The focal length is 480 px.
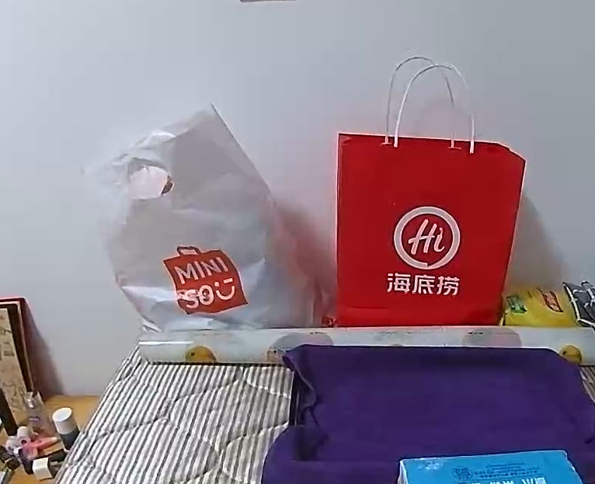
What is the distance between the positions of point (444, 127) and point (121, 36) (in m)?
0.506

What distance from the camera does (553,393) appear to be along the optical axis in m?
0.489

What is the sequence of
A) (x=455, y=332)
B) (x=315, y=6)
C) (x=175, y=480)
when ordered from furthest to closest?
(x=315, y=6)
(x=455, y=332)
(x=175, y=480)

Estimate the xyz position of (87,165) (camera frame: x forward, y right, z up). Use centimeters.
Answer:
(71.6, -33.9, 13.8)

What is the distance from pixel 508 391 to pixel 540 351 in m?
0.080

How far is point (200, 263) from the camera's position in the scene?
0.584 metres

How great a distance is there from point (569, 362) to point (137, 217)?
56.5cm

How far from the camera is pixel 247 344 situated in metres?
0.584

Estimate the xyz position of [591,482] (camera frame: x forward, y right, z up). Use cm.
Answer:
(36.0, 28.7, -22.7)

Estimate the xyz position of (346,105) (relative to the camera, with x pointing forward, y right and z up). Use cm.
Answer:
(66.9, 6.4, 19.9)

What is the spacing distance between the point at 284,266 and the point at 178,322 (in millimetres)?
157

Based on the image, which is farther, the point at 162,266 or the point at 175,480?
the point at 162,266

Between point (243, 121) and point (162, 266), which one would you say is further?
point (243, 121)

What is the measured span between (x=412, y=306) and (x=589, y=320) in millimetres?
277

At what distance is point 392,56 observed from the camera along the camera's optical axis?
642 millimetres

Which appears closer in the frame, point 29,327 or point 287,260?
point 287,260

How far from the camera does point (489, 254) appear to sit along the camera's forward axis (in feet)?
1.908

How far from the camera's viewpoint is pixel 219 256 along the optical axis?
574mm

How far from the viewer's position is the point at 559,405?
0.469m

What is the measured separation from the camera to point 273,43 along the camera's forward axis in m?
0.649

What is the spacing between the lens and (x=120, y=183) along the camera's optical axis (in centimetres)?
53.4

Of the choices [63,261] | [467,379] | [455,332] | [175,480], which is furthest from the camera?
[63,261]

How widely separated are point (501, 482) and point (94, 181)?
55.9cm
